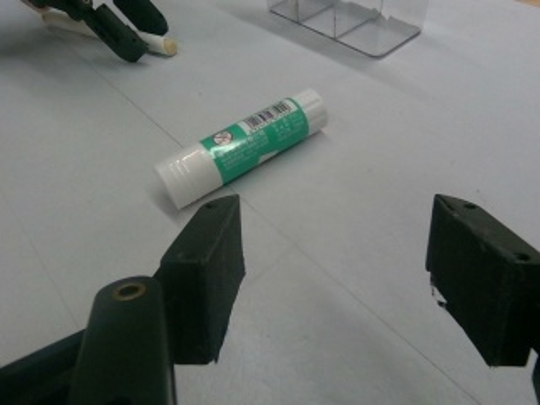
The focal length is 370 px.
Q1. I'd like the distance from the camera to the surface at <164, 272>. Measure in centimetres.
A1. Around 7.2 centimetres.

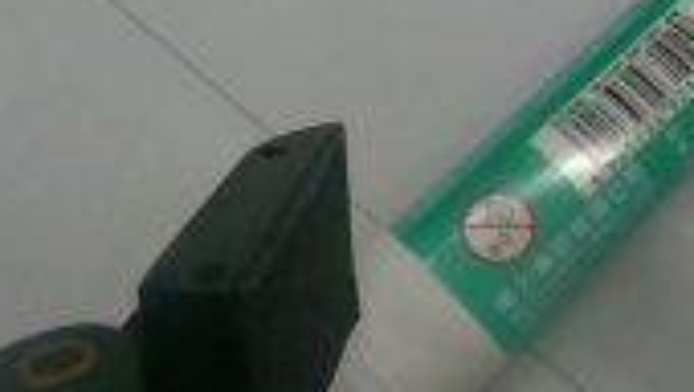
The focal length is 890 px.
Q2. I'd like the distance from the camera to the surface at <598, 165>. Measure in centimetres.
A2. Around 11.6 centimetres.

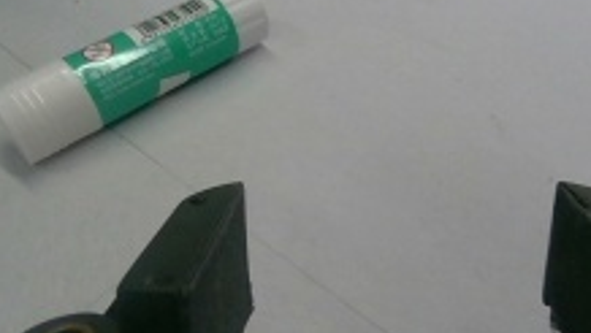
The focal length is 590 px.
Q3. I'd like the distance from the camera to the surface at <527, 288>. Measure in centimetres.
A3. Around 15.2 centimetres.

